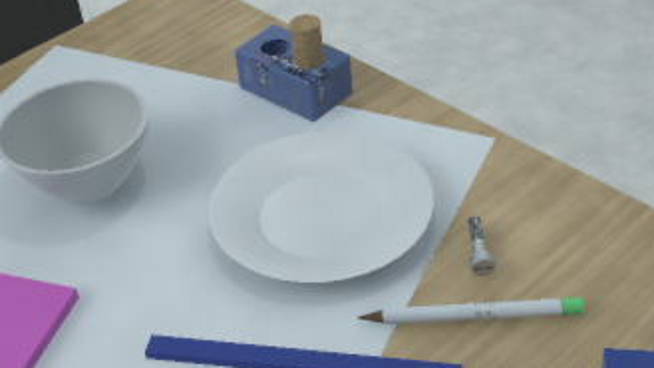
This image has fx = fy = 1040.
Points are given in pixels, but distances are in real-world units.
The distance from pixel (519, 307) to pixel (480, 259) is 39 mm.
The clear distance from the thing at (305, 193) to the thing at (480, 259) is 23 mm.
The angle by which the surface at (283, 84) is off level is 89 deg.
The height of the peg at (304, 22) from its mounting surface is 33 mm.
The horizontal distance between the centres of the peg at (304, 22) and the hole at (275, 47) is 34 mm.
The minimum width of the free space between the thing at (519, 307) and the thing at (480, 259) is 27 mm.
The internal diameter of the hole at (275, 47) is 22 mm.
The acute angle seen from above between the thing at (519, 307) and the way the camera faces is 87 deg.
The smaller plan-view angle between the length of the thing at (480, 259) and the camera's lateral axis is 89 deg.
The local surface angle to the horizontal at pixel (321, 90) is 90 deg.
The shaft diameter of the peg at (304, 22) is 22 mm.
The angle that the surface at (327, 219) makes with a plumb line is 90 deg.
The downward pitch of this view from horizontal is 41 deg.
